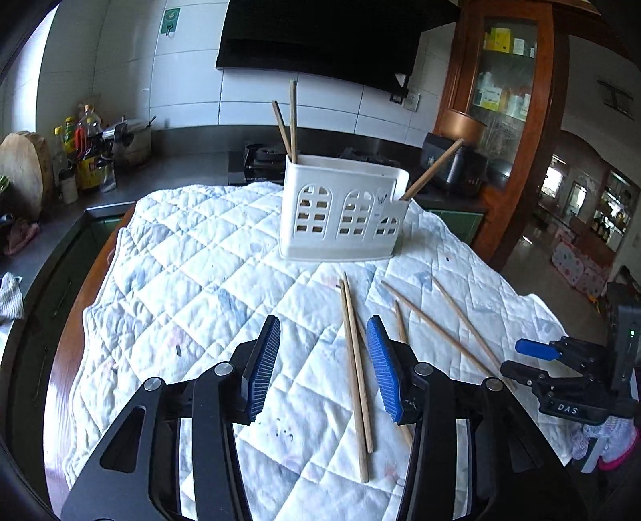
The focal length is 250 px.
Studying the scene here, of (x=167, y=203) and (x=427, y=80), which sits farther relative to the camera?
(x=427, y=80)

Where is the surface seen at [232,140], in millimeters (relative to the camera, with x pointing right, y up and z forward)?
(-400, 521, 942)

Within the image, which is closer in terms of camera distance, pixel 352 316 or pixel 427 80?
pixel 352 316

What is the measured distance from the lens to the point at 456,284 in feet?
1.268

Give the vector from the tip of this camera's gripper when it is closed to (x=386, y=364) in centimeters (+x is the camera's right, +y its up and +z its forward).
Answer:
(2.2, -0.2, -5.2)

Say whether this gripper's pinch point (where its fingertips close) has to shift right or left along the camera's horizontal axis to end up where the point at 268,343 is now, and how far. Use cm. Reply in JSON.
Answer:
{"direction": "left", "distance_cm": 2.2}

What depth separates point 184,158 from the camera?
815 mm

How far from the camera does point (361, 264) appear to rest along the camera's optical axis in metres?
0.390

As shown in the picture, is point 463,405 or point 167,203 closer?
point 463,405

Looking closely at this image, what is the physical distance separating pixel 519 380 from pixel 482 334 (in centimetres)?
14.3

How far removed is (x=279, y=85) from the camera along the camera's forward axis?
874 mm

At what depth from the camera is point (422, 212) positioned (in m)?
0.632

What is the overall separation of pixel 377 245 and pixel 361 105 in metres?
0.991

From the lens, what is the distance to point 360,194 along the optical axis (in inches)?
12.78

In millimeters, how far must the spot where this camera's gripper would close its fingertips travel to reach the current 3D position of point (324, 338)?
143

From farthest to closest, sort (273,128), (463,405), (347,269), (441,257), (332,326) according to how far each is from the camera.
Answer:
(273,128) > (441,257) > (347,269) > (332,326) > (463,405)

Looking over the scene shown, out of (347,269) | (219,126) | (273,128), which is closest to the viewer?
(347,269)

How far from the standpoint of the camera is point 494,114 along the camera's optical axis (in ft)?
2.921

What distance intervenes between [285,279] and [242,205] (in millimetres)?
246

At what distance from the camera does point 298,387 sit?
210 mm

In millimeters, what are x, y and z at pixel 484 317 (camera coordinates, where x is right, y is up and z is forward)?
(257, -92, 326)

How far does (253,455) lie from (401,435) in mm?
132

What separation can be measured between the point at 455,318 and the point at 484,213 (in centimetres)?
97.1

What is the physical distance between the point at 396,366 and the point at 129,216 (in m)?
0.570

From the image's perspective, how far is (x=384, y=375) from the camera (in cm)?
7.9

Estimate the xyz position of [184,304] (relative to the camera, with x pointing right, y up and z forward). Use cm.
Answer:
(-16.7, -5.5, 26.2)

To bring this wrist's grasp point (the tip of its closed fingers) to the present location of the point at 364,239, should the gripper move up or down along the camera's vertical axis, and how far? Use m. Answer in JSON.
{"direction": "up", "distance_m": 0.065}
